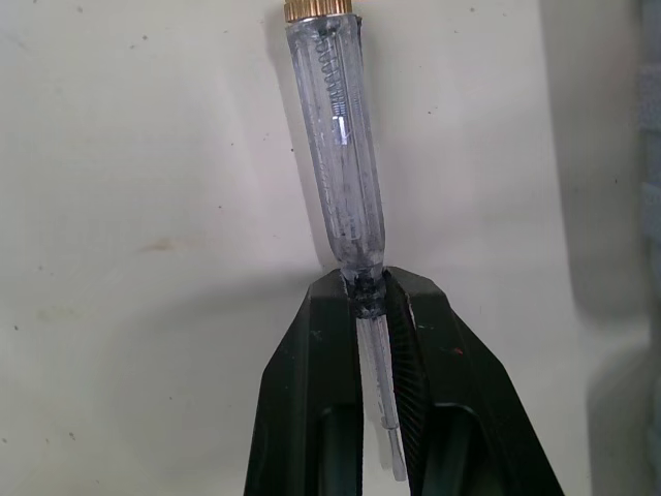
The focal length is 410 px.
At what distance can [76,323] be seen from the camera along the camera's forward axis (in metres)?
0.10

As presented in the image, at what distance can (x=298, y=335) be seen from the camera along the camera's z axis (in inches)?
2.81

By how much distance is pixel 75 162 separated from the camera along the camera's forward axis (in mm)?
85

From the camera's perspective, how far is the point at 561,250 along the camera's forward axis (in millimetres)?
97

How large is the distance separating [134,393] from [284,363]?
6.0 cm

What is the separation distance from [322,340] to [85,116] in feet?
0.22

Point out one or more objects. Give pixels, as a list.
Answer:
- clear-handled screwdriver (341, 155)

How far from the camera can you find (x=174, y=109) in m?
0.08

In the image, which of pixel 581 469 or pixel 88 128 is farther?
pixel 581 469

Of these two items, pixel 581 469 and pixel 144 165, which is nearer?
pixel 144 165

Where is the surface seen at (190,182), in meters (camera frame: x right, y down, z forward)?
(-0.031, -0.014, 0.087)

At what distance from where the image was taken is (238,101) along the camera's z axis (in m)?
0.08

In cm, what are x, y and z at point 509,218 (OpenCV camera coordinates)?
(4.1, -0.7, 9.4)

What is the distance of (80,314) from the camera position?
9.7 cm

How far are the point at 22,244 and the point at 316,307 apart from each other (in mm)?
70

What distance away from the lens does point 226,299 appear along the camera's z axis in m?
0.10

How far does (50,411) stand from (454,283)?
111mm

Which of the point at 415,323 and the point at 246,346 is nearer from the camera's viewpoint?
the point at 415,323
